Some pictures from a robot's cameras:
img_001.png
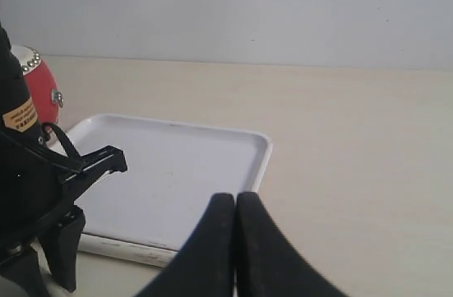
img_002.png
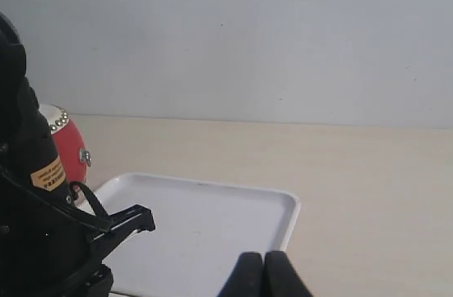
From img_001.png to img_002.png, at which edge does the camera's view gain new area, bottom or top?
top

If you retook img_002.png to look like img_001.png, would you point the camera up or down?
down

